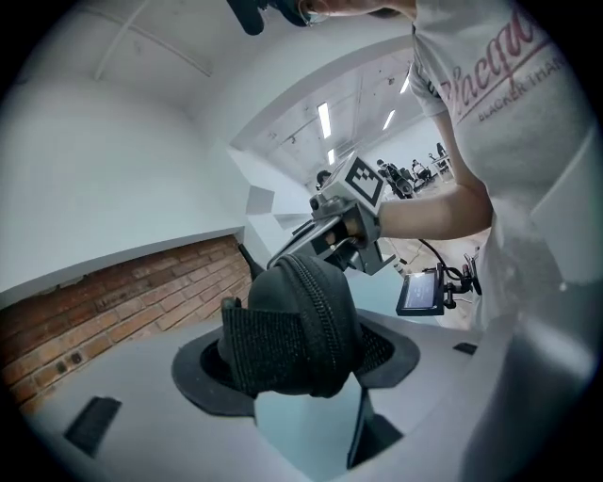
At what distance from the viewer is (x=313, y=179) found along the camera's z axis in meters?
5.062

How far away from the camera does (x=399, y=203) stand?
0.183 meters

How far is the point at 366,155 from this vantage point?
15.173ft

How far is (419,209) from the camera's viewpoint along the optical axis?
0.168 metres

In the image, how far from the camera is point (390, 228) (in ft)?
0.615

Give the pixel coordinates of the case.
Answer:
(294,320)
